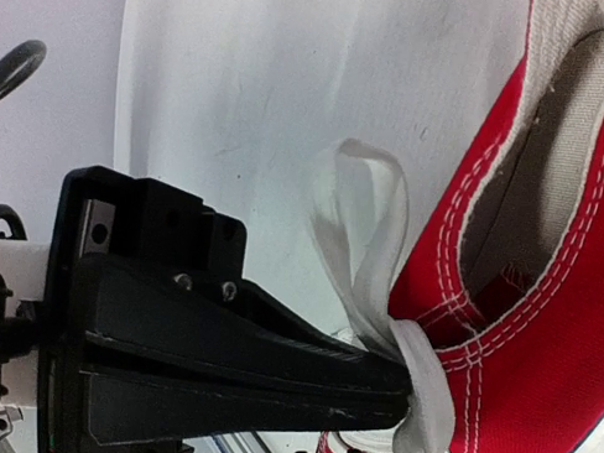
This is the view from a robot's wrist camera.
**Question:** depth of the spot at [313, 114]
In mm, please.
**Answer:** 213 mm

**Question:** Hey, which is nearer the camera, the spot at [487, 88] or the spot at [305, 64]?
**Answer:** the spot at [487, 88]

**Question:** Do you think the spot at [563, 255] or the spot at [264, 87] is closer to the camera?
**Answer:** the spot at [563, 255]

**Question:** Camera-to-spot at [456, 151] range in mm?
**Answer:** 150 mm

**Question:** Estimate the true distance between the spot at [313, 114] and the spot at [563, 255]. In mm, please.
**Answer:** 156 mm

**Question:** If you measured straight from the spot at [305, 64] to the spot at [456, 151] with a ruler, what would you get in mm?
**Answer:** 102 mm

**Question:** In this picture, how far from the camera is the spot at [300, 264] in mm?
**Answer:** 242 mm

